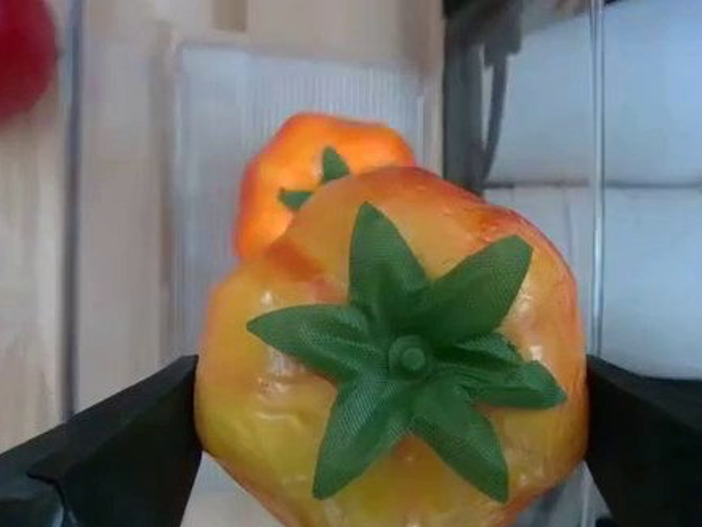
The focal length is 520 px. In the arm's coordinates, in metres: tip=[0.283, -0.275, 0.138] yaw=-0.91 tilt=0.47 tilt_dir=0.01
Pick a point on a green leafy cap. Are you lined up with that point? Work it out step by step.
Green leafy cap: pixel (409, 349)
Going straight down, the gripper lands at: (389, 383)
Gap right in the picture: about -0.006 m (as if seen from straight overhead; perspective puts the point's pixel right of the landing spot)
Gap up in the picture: about 0.010 m
Picture right, in the arm's axes = (cos(yaw), sin(yaw)) = (cos(-0.91), sin(-0.91)) = (0.614, -0.790)
Picture up, in the arm's axes = (-sin(yaw), cos(yaw)) = (0.790, 0.614)
Move = gap right * picture right + gap up * picture up = -0.006 * (0.614, -0.790) + 0.010 * (0.790, 0.614) = (0.004, 0.011) m
Goal = tip + move = (0.283, -0.275) + (0.004, 0.011) = (0.287, -0.264) m
Distance to move = sqrt(0.004^2 + 0.011^2) = 0.012 m
Lined up (within 0.02 m)? 0.012 < 0.02, so yes
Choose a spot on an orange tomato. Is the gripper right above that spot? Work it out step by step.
Orange tomato: pixel (284, 168)
Going straight down, the gripper lands at: (389, 383)
Gap right in the picture: about -0.009 m
Gap up in the picture: about 0.063 m
Picture right, in the arm's axes = (cos(yaw), sin(yaw)) = (cos(-0.91), sin(-0.91)) = (0.614, -0.790)
Picture up, in the arm's axes = (-sin(yaw), cos(yaw)) = (0.790, 0.614)
Move = gap right * picture right + gap up * picture up = -0.009 * (0.614, -0.790) + 0.063 * (0.790, 0.614) = (0.044, 0.046) m
Goal = tip + move = (0.283, -0.275) + (0.044, 0.046) = (0.327, -0.229) m
Distance to move = sqrt(0.044^2 + 0.046^2) = 0.064 m
Lined up (within 0.02 m)? 0.064 >= 0.02, so no
